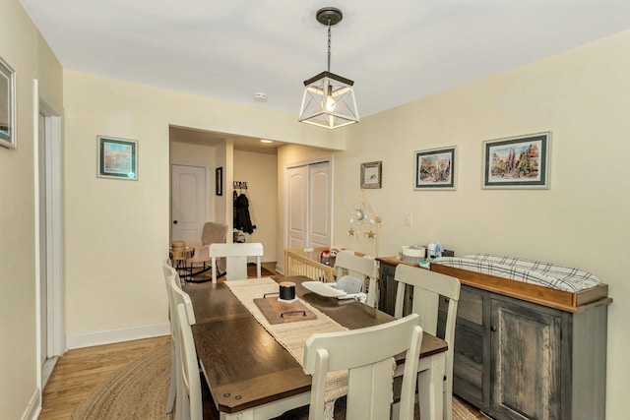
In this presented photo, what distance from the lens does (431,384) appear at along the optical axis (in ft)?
4.37

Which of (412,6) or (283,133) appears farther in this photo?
(283,133)

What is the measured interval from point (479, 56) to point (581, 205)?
1.17m

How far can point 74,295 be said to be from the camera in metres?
2.78

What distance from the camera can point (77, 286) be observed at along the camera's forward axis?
279cm

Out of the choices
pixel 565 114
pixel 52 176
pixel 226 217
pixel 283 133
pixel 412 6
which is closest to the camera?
pixel 412 6

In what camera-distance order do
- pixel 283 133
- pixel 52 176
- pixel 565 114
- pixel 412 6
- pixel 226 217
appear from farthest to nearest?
pixel 226 217 > pixel 283 133 > pixel 52 176 > pixel 565 114 > pixel 412 6

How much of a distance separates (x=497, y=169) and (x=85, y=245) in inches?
136

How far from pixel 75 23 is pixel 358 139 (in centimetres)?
282

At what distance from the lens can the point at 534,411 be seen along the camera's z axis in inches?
70.8

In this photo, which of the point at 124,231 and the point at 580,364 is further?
the point at 124,231

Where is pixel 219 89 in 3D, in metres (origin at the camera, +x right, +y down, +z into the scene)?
(-0.89, -1.12, 2.99)

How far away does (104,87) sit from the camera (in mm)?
2822

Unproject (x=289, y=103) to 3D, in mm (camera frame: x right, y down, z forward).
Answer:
(-264, -1117, 3391)

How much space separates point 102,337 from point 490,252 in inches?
133

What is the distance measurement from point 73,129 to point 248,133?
153cm

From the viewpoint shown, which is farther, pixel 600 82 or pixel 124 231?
pixel 124 231

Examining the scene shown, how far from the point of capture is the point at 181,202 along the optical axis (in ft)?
19.3

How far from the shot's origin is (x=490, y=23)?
1.80 metres

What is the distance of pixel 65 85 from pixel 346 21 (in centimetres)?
240

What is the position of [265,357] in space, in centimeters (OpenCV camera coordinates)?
(-19, 56, 123)

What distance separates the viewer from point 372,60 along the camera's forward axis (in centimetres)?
231

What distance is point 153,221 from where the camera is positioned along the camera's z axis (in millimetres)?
3068
